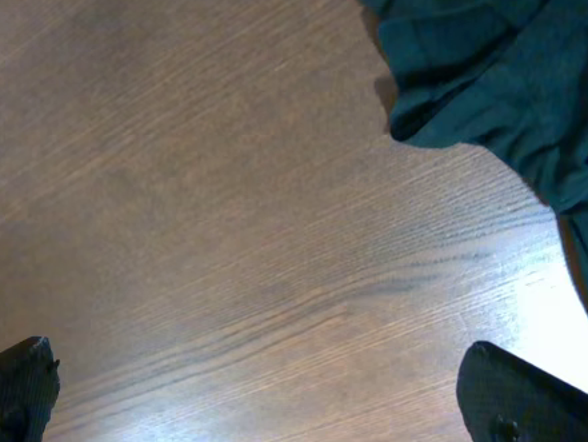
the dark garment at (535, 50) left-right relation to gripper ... right
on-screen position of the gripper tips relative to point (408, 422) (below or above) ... above
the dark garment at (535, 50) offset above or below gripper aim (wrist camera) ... up: 4.9 centimeters
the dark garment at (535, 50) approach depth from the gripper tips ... 18.2 centimeters
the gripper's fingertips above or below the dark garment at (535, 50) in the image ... below
